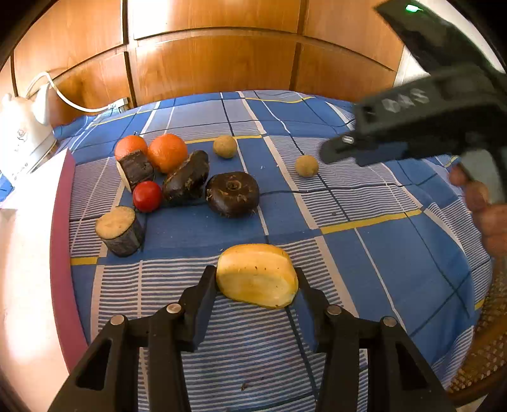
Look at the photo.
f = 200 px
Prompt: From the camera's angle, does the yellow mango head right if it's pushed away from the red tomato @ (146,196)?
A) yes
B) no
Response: A

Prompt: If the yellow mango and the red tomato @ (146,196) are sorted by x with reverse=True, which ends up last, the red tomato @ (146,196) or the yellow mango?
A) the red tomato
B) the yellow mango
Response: A

